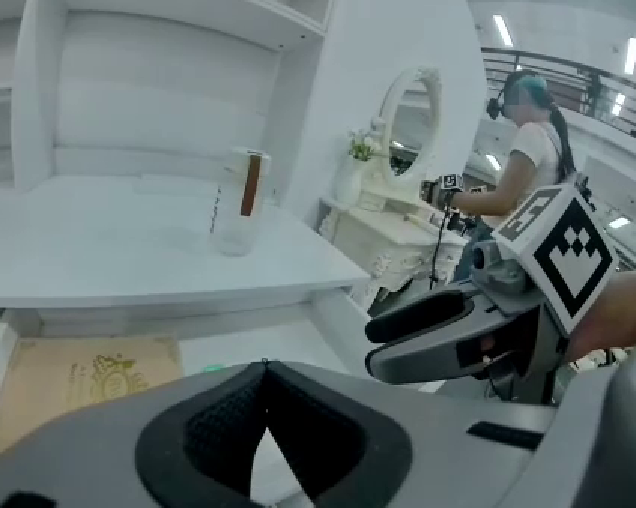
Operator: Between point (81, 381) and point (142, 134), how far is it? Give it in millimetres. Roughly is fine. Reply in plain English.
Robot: It comes to 694 millimeters.
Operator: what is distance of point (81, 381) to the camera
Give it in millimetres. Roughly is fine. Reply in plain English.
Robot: 138 millimeters.
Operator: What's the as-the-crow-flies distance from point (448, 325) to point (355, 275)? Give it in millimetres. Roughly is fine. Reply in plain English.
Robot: It's about 297 millimeters.
